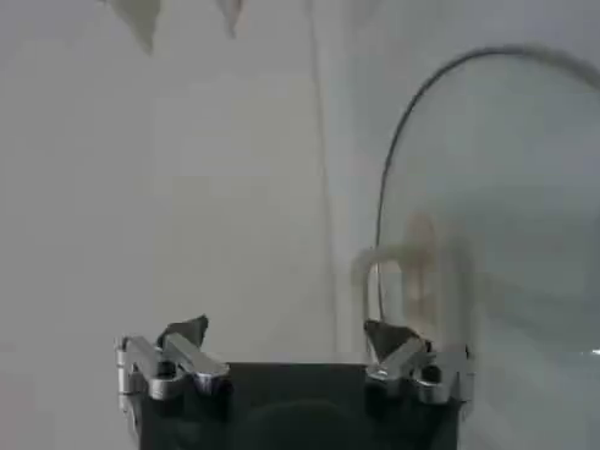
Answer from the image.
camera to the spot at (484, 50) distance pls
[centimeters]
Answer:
The depth is 21.5 cm.
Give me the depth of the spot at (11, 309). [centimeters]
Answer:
55.5 cm.
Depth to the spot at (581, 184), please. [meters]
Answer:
That's 0.171 m.
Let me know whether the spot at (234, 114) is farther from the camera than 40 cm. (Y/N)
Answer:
Y
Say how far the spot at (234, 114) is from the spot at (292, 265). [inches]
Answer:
roughly 9.5 in
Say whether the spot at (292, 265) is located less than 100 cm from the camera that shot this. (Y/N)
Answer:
Y
